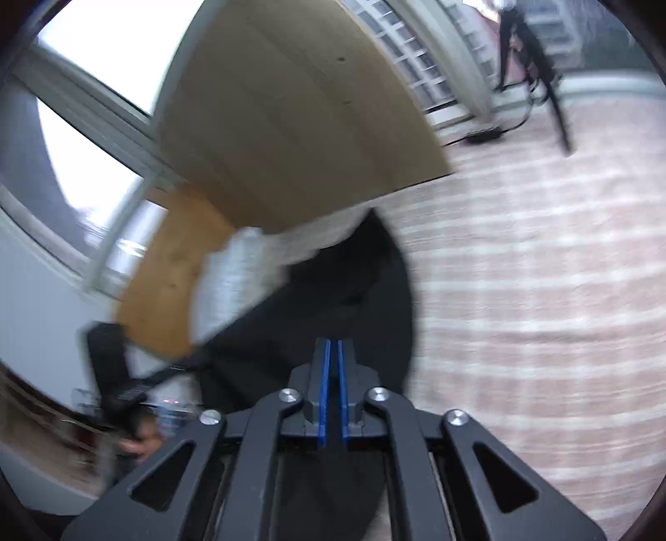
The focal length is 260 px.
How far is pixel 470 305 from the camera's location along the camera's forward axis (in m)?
0.200

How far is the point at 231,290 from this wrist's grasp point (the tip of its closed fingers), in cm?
33.2

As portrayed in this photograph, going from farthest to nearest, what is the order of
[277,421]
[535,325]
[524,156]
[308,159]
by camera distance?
[308,159] → [524,156] → [535,325] → [277,421]

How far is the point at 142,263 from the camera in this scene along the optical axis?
0.513 m

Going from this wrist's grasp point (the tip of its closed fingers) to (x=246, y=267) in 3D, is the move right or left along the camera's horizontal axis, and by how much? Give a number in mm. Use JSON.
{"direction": "left", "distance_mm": 156}

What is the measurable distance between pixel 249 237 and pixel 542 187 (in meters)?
0.468

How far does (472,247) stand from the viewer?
22.1cm

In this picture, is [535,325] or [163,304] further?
[163,304]

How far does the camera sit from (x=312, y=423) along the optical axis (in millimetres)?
70

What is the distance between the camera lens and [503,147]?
0.779ft

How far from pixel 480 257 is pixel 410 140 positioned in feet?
0.536

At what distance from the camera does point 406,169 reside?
306mm

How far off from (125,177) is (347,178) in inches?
26.69

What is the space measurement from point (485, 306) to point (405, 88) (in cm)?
23.3

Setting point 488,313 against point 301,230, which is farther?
point 301,230

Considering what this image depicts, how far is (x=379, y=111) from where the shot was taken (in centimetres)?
24.6

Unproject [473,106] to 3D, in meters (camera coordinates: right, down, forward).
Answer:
(0.201, -0.246, 0.263)

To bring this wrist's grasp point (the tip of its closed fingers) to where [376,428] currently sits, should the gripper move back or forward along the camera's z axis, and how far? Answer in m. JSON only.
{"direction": "back", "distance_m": 0.062}

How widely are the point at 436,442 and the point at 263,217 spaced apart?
21.33 inches

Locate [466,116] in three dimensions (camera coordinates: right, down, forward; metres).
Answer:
(0.203, -0.246, 0.292)

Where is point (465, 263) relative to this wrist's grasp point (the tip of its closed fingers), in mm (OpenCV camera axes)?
(126, -52, 91)

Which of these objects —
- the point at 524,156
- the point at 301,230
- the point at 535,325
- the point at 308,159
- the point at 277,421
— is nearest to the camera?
the point at 277,421

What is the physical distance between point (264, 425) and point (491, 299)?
7.90 inches

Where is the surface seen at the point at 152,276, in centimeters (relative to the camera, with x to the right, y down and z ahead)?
(-44.9, -0.6, 52.9)

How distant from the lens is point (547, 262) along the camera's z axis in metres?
0.159

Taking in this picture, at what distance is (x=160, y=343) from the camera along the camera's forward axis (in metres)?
0.532

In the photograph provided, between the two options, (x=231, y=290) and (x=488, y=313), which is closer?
(x=488, y=313)
